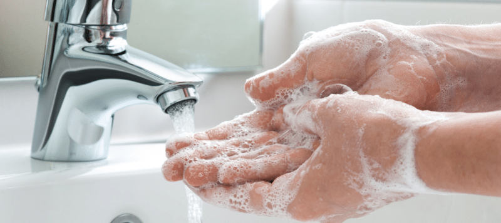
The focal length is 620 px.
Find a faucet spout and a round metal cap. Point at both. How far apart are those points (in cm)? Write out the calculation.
Faucet spout: at (98, 89), depth ≈ 41.0 cm
Round metal cap: at (176, 96), depth ≈ 38.9 cm
Offset in the image plane ≈ 5.5 cm
Depth offset = 41.0 - 38.9 = 2.1 cm
Total distance = √(offset in the image plane² + depth offset²) = √(5.5² + 2.1²) = 5.9 cm
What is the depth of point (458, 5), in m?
0.451
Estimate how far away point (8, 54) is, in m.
0.466
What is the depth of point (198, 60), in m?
0.544
